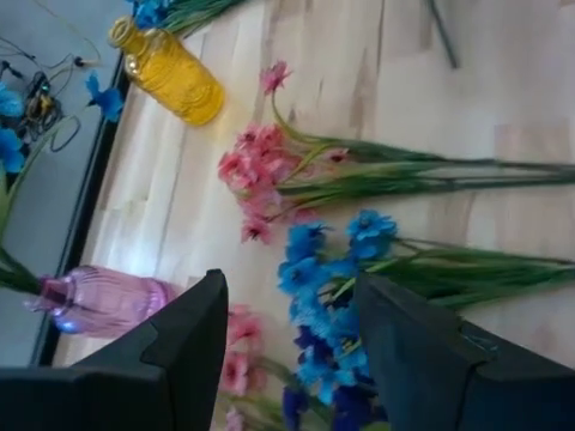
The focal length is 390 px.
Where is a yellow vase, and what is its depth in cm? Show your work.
Position in the image: (167, 72)
Edges: (112, 28), (220, 109)
Size in pixels = sqrt((220 - 112)^2 + (109 - 28)^2) = 135 px
Real size ≈ 13.3 cm
Depth = focal length * real size / size in pixels = 390 * 13.3 / 135 = 38.4 cm
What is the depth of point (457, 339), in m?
0.066
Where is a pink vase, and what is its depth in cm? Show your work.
Position in the image: (98, 301)
Edges: (94, 335), (104, 269)
Size in pixels = sqrt((104 - 94)^2 + (335 - 269)^2) = 67 px
Real size ≈ 5.5 cm
Depth = focal length * real size / size in pixels = 390 * 5.5 / 67 = 32.0 cm
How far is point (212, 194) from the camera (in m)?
0.407
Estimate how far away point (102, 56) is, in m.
2.457
